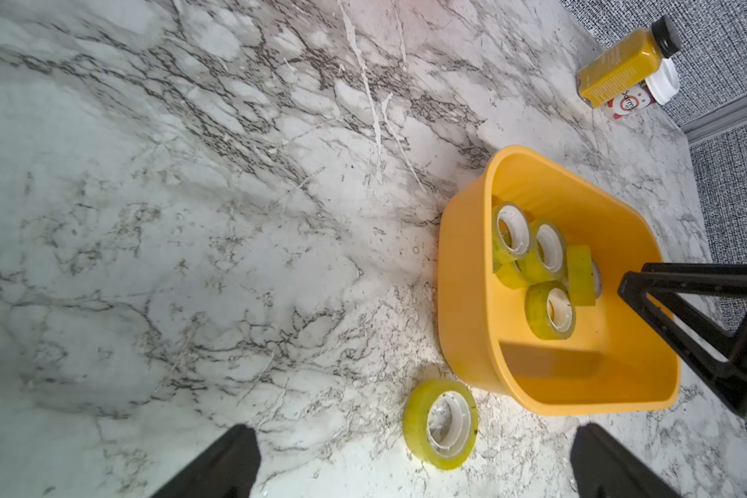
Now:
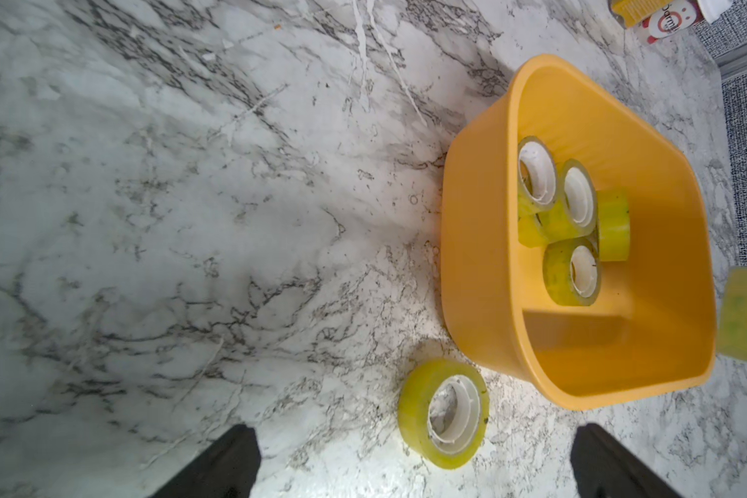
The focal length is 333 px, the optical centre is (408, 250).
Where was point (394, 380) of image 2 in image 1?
[400, 395]
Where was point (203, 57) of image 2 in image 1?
[269, 151]
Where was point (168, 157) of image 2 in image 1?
[243, 221]
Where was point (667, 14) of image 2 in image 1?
[626, 97]
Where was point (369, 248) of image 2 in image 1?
[381, 287]
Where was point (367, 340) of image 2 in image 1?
[378, 360]
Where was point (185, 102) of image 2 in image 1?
[256, 182]
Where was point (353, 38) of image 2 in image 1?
[371, 131]
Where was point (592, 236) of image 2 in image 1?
[563, 280]
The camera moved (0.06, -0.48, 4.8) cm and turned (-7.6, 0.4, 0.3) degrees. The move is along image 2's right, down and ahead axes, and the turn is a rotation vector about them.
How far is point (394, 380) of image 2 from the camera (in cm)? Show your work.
Same point in image 1: (400, 395)
Lens distortion: small, but non-square pixels can throw off triangulation
Estimated depth ≈ 16.6 cm
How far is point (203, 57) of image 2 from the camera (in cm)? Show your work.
Same point in image 1: (269, 151)
Lens distortion: small, but non-square pixels can throw off triangulation
Estimated depth ≈ 13.4 cm
